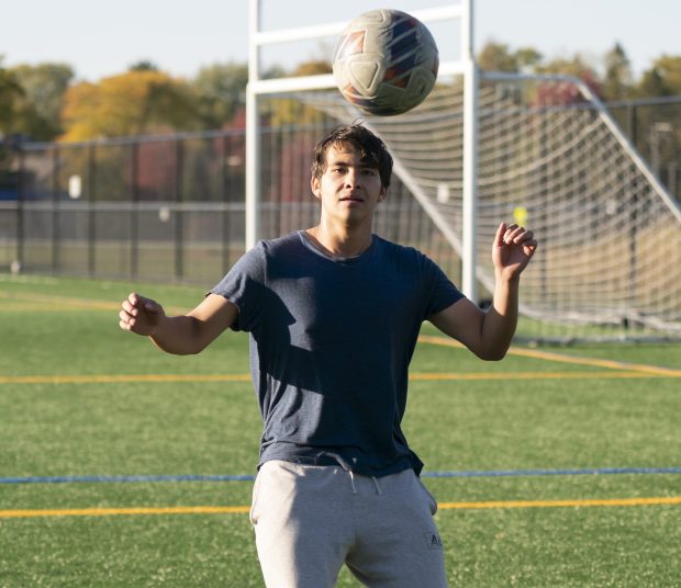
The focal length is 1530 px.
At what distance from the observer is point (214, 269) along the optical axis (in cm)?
3578

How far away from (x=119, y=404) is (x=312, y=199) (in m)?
15.7

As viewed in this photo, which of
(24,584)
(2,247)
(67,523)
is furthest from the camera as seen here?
(2,247)

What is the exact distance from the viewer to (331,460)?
3910mm

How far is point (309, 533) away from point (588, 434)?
234 inches

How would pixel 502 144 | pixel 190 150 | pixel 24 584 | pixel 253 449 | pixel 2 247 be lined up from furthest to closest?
1. pixel 190 150
2. pixel 2 247
3. pixel 502 144
4. pixel 253 449
5. pixel 24 584

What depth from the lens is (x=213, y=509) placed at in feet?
23.7

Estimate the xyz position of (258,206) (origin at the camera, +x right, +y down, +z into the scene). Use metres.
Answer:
(-0.72, -0.77, 13.47)

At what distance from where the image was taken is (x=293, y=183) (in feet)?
102

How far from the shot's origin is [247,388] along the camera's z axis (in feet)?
39.3

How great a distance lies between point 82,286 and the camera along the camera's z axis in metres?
27.9

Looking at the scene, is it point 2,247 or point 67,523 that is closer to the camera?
point 67,523

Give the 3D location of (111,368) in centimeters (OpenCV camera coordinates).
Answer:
(-202, 65, 1349)

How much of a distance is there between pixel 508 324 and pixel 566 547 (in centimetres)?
258

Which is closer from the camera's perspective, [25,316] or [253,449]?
[253,449]

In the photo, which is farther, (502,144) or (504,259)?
(502,144)

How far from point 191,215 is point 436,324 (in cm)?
4753

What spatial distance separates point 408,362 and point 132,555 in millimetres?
2572

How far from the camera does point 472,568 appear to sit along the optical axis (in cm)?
608

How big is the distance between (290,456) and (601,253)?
47.6ft

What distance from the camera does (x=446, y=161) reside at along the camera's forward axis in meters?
18.8

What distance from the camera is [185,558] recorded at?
6238 mm

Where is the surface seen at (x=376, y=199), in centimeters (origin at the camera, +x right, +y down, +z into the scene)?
(9, -25, 404)
